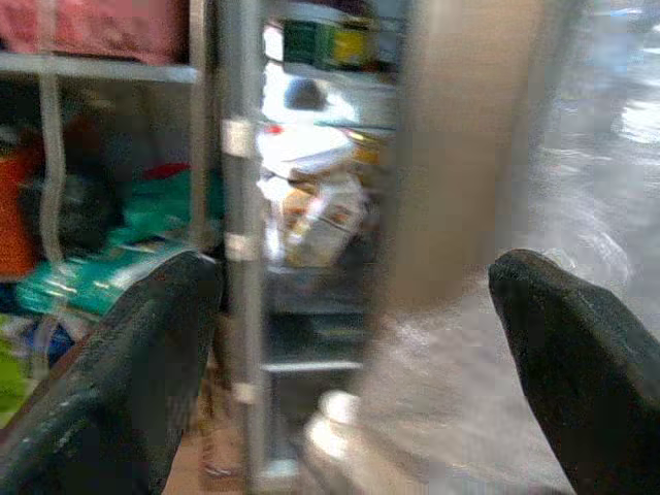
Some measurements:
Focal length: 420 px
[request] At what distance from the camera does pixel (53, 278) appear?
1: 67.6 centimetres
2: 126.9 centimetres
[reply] 1: 67.6 centimetres
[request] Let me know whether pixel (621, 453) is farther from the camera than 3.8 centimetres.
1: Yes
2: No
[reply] 1: Yes
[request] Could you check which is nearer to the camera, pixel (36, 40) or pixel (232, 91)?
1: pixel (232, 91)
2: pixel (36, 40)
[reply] 1: pixel (232, 91)
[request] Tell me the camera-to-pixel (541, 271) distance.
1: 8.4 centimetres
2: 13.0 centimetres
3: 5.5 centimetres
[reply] 1: 8.4 centimetres
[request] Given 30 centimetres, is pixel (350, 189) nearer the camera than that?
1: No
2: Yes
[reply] 1: No
